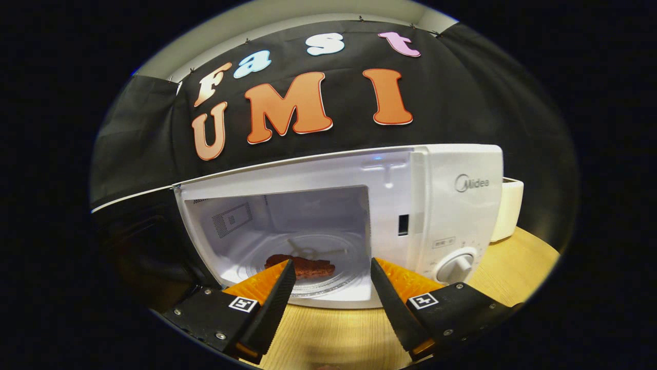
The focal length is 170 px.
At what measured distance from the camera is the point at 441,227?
0.099 meters

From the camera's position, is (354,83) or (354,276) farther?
(354,83)

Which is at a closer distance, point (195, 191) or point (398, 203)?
point (398, 203)

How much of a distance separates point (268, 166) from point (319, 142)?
0.435 metres

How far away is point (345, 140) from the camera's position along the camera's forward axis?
0.537 metres

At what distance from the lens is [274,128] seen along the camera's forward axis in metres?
0.550

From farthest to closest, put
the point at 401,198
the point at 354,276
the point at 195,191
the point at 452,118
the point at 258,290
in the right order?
the point at 452,118, the point at 354,276, the point at 195,191, the point at 401,198, the point at 258,290

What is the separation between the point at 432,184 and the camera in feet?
0.315

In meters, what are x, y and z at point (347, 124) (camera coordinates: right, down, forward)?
(0.063, -0.257, 0.523)

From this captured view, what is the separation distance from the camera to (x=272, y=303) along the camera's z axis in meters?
0.074

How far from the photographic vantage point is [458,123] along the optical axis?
1.493ft

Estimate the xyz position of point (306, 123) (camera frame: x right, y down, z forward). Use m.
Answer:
(-0.082, -0.266, 0.535)

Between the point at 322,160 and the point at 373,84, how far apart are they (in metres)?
0.571

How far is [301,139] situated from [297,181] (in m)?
0.458

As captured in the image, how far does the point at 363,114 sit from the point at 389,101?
0.122m

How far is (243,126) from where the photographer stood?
554 millimetres

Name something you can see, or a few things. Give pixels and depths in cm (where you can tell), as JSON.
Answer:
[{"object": "microwave oven", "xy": [410, 205], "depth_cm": 11.4}, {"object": "glass turntable", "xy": [329, 288]}]

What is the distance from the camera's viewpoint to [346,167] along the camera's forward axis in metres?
0.130
